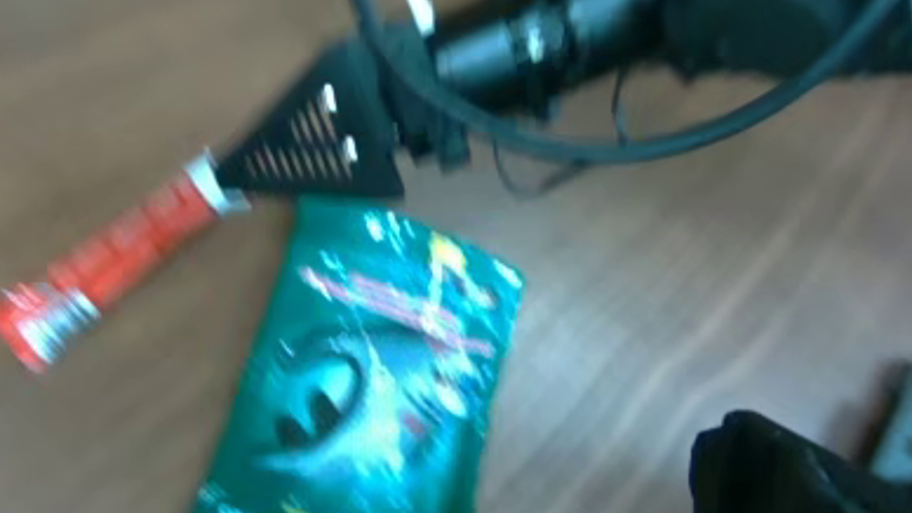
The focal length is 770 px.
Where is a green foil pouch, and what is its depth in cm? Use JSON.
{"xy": [334, 497], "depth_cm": 35.2}
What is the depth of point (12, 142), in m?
0.411
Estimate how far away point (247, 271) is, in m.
0.413
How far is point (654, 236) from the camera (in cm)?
52.2
